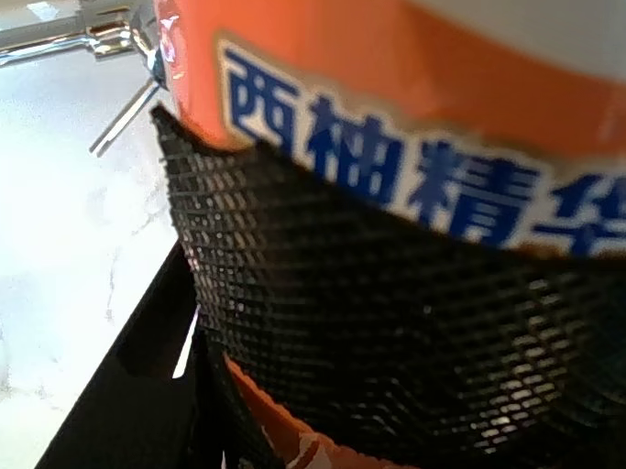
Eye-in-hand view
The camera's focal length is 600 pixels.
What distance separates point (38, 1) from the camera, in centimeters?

43.2 centimeters.

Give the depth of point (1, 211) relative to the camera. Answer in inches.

22.1 inches.

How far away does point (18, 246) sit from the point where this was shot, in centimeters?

59.6 centimeters.

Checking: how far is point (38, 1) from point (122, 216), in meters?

0.248 meters.

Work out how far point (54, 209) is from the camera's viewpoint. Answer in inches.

23.1 inches.

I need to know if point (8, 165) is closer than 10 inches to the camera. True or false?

False.

